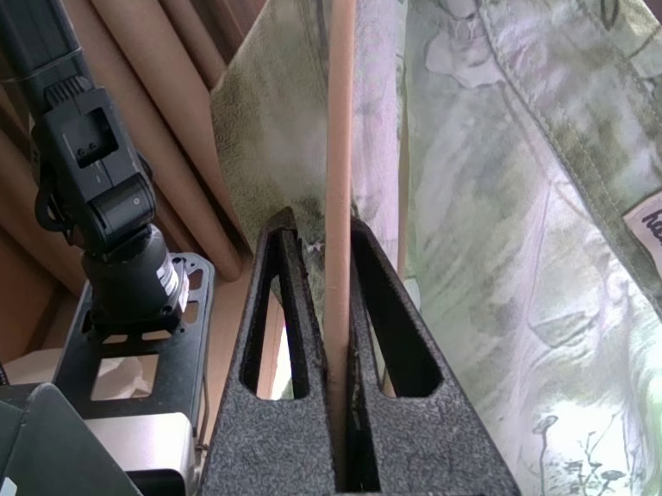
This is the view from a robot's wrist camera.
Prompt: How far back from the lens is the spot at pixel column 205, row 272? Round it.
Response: The depth is 63 centimeters.

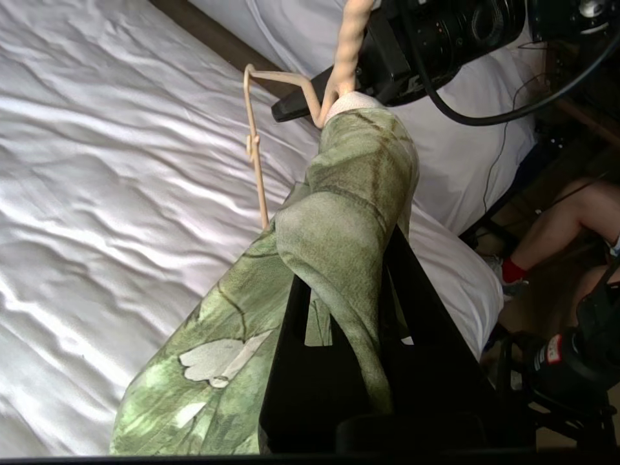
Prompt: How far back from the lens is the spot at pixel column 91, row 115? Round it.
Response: The depth is 56 centimeters.

